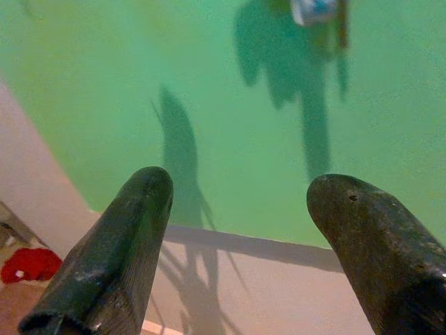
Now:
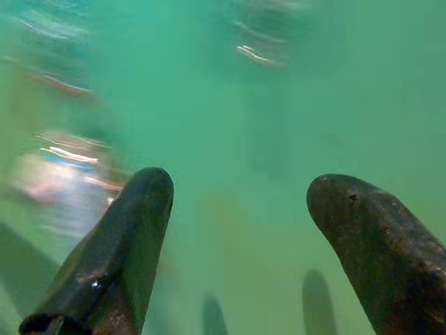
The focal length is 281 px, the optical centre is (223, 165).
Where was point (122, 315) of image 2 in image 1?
on the gripper
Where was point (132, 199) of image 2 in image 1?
on the gripper
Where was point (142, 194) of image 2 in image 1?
on the gripper
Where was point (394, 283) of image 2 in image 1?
on the gripper
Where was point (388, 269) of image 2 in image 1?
on the gripper
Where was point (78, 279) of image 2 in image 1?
on the gripper
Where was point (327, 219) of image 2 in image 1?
on the gripper
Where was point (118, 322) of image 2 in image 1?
on the gripper
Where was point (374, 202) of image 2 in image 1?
on the gripper
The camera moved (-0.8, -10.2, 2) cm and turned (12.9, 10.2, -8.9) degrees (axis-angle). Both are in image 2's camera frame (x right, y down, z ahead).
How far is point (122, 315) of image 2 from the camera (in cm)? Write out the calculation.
Match in image 1: it moves with the camera, so can't triangulate
Estimated depth ≈ 6.1 cm
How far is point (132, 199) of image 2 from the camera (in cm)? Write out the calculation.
Match in image 1: it moves with the camera, so can't triangulate
Estimated depth ≈ 7.5 cm
